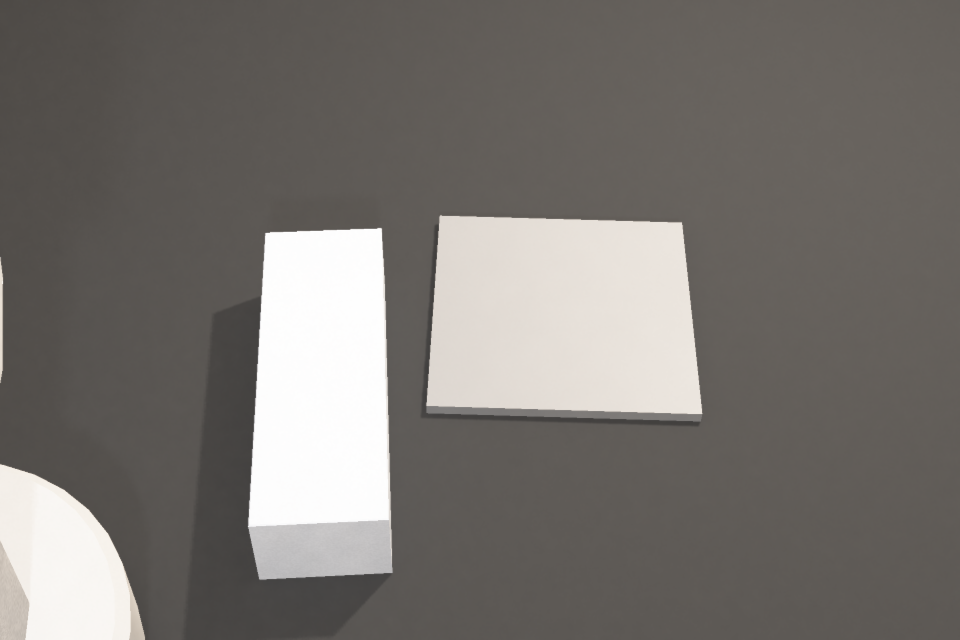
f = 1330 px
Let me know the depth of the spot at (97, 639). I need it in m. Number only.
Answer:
0.397
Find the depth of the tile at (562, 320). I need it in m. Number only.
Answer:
0.527
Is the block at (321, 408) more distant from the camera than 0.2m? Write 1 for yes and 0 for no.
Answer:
1
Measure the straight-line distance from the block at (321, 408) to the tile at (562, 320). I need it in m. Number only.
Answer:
0.115
